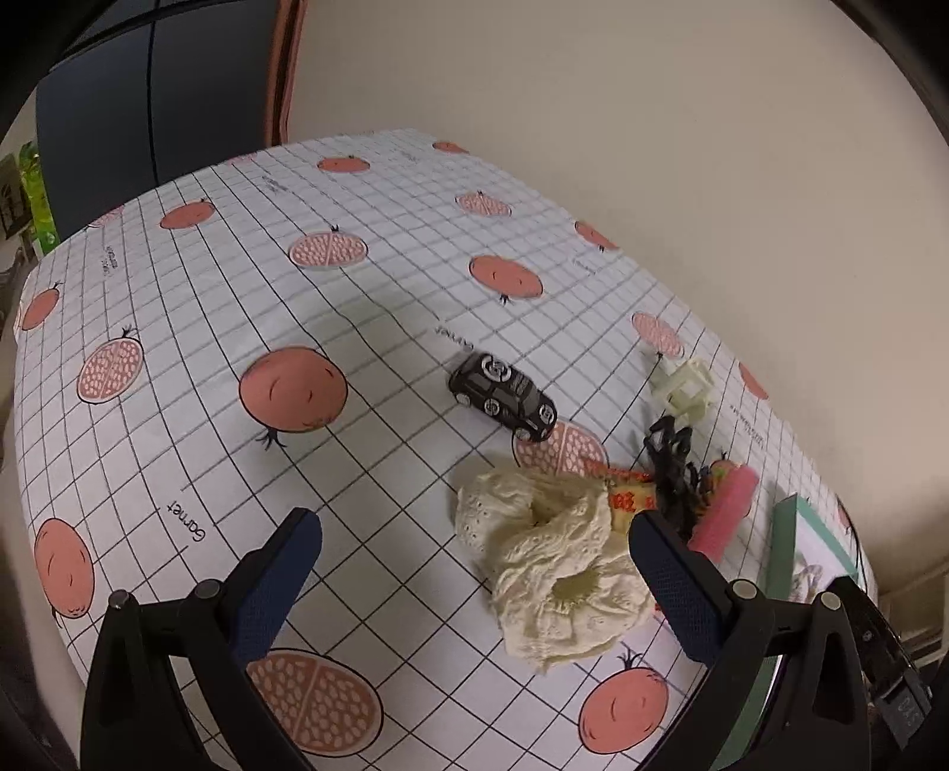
real length of the black toy car @ [486, 384], in cm? Reply in plain English.

I'd guess 7.0 centimeters.

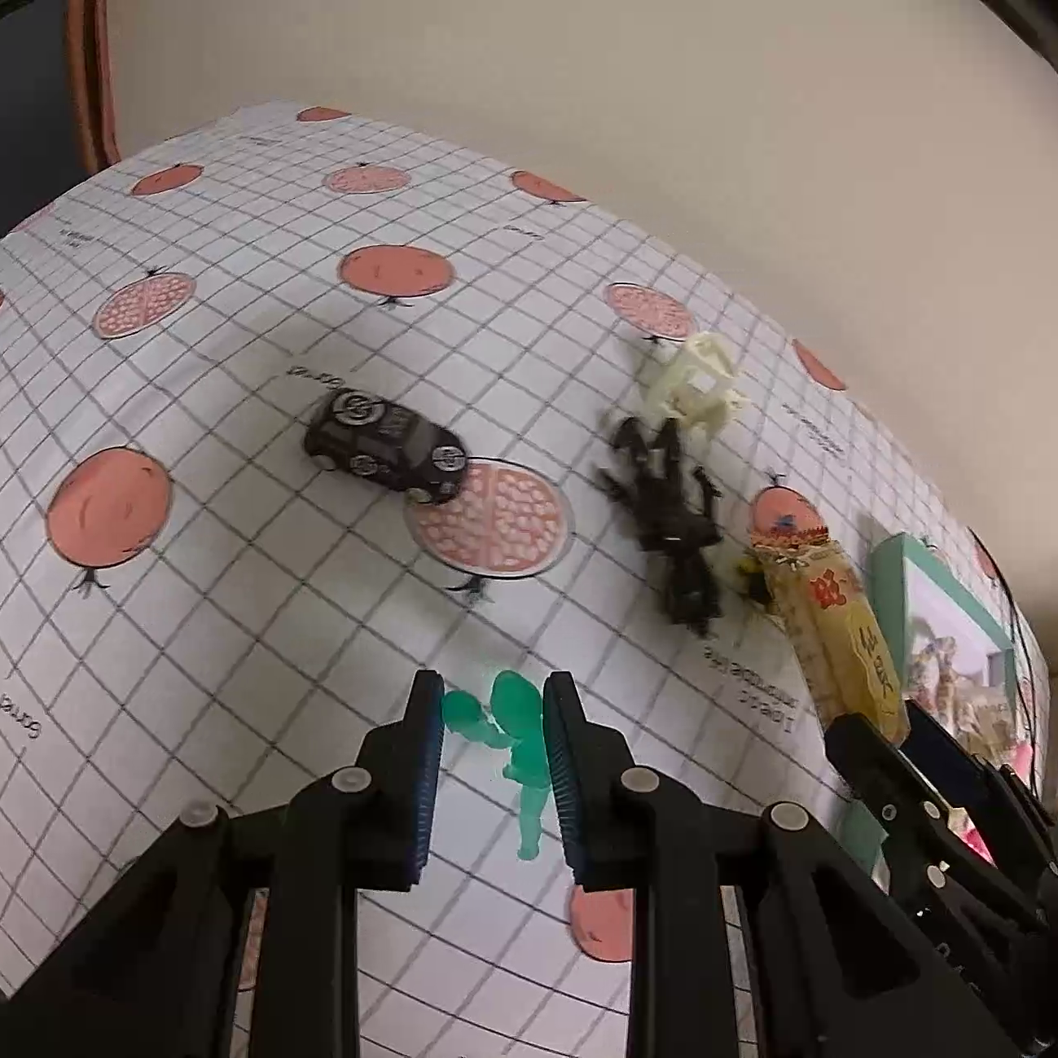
real length of the car @ [366, 434], in cm? Reply in plain English.

I'd guess 6.8 centimeters.

